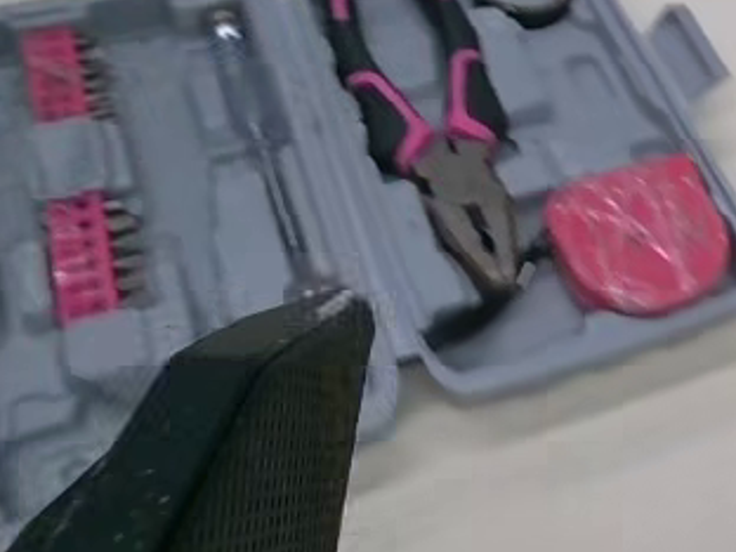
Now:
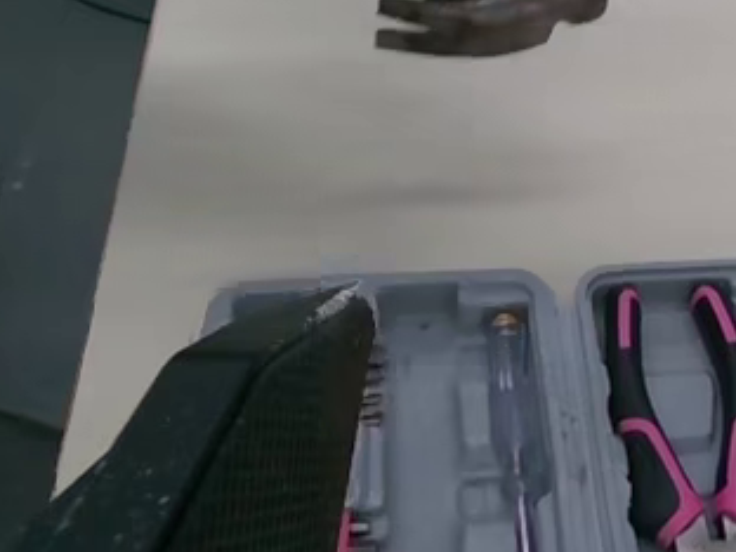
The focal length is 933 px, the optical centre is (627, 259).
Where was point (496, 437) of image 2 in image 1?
[233, 117]
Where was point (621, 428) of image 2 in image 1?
[349, 83]
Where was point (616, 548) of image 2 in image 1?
[359, 177]
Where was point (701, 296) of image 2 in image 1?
out of view
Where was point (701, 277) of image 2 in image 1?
out of view
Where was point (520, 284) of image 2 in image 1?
out of view
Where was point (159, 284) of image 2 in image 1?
out of view
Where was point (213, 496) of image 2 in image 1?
on the gripper
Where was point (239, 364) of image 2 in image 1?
on the gripper
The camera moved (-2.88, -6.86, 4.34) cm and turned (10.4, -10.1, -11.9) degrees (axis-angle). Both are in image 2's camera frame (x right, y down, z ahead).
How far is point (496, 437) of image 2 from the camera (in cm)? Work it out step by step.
In image 1: (233, 117)
Lens distortion: small
Without the rotation = (233, 117) rotated by (-10.4, 10.1, 11.9) degrees = (437, 233)
Shift in y = 233 - 437 = -204 px
Pixels from centre = 233 - 259 = -26 px
Depth = (focal length × move down - pixels from centre × move ahead) / shift = (933 × (-6.86) - (-26) × 4.34) / (-204) = (-6400.38 - (-112.84)) / (-204) = -6287.54 / (-204) = 30.8 cm
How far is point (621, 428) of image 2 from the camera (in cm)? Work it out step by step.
In image 1: (349, 83)
Lens distortion: small
Without the rotation = (349, 83) rotated by (-10.4, 10.1, 11.9) degrees = (547, 223)
Shift in y = 223 - 428 = -205 px
Pixels from centre = 223 - 259 = -36 px
Depth = (focal length × move down - pixels from centre × move ahead) / shift = (933 × (-6.86) - (-36) × 4.34) / (-205) = (-6400.38 - (-156.24)) / (-205) = -6244.14 / (-205) = 30.5 cm
